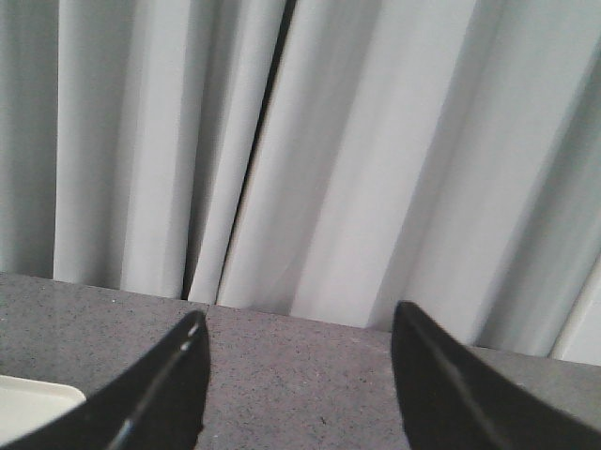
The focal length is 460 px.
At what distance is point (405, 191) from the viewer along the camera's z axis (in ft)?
2.05

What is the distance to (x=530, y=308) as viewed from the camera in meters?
0.73

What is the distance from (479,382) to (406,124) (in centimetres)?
55.5

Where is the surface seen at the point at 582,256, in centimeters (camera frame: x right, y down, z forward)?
(41.7, 6.2, 68.2)

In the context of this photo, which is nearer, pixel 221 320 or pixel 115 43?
pixel 115 43

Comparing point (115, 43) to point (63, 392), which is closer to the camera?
point (63, 392)

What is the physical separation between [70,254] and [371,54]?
0.50 metres

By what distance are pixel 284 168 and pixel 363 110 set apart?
0.13 metres

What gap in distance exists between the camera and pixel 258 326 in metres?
0.67

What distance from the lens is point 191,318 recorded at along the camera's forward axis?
0.11 m

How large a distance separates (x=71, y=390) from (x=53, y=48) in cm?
40.8

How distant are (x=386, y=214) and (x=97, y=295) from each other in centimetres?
42.5

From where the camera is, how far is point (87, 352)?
22.03 inches

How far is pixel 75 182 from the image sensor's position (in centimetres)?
61.6

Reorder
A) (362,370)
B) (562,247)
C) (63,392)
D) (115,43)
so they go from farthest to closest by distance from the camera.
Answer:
(562,247) > (362,370) > (115,43) > (63,392)

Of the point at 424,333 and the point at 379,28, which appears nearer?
the point at 424,333

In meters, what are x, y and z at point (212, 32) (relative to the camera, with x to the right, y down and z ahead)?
(-0.105, -0.226, 0.576)

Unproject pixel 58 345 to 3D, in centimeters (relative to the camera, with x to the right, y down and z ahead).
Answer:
(-28.7, 15.8, 56.0)

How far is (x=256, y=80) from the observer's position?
572mm

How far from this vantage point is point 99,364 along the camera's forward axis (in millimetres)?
546

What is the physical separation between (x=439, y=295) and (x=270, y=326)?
0.27 meters

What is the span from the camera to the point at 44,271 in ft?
2.31

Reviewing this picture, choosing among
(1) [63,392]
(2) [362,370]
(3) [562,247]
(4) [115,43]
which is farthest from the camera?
(3) [562,247]
